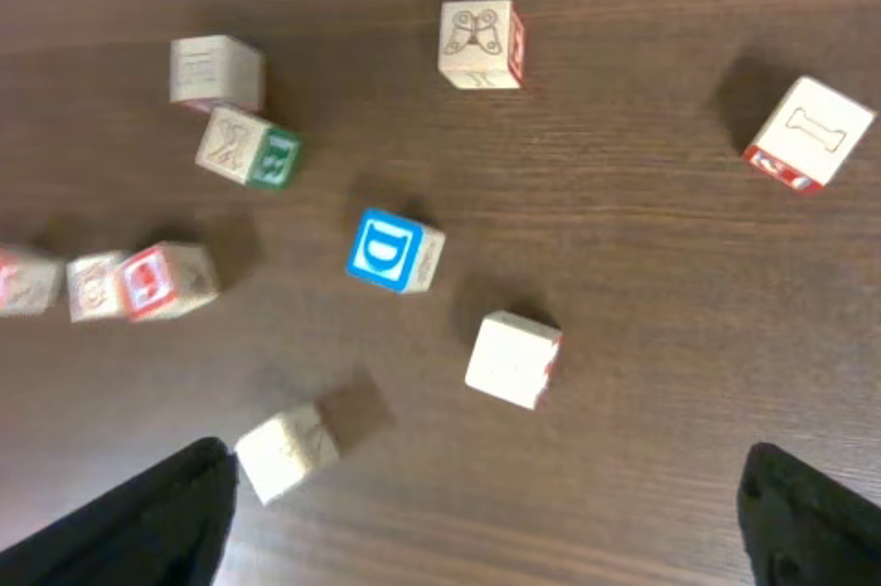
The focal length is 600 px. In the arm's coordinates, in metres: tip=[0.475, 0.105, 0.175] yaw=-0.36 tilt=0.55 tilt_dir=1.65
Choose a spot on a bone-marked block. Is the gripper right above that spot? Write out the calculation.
Bone-marked block: pixel (817, 123)
Where the gripper would land: (585, 356)
Error right in the picture ≈ 0.089 m
Error up in the picture ≈ 0.091 m
Picture right, in the arm's axes = (cos(yaw), sin(yaw)) = (cos(-0.36), sin(-0.36)) = (0.936, -0.352)
Picture up, in the arm's axes = (-sin(yaw), cos(yaw)) = (0.352, 0.936)
Move = error right × picture right + error up × picture up = 0.089 × (0.936, -0.352) + 0.091 × (0.352, 0.936) = (0.115, 0.054) m
New position = tip + move = (0.475, 0.105) + (0.115, 0.054) = (0.590, 0.159) m
Distance to move = √(0.115² + 0.054²) = 0.127 m
Lined up (within 0.02 m)? 0.127 ≥ 0.02, so no
